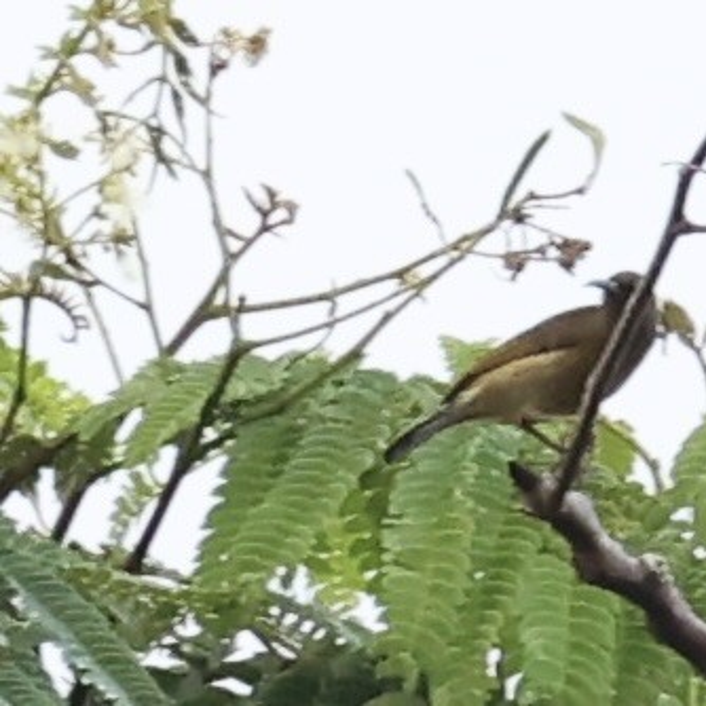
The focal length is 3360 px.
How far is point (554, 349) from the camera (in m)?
1.487
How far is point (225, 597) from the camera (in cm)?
115.2
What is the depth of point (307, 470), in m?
1.188
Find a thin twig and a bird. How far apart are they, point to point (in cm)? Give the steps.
Thin twig: at (184, 459), depth ≈ 123.0 cm
Bird: at (542, 368), depth ≈ 143.8 cm
Offset across the image ≈ 13.5 cm
Depth offset = 143.8 - 123.0 = 20.8 cm
Total distance = √(offset across the image² + depth offset²) = √(13.5² + 20.8²) = 24.8 cm
